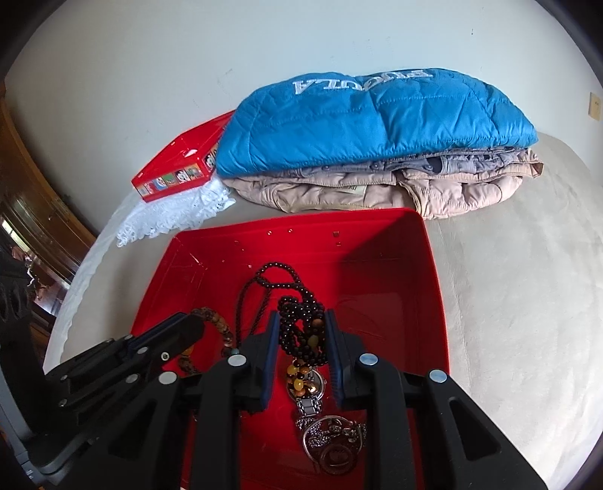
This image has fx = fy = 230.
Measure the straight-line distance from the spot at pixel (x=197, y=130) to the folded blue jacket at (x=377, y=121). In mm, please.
530 mm.
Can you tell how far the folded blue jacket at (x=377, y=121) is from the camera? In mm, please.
231 mm.
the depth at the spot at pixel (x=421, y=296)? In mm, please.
159 mm.
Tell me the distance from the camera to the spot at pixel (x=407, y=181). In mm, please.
239 mm.
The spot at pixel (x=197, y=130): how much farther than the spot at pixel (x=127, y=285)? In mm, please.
213 mm.
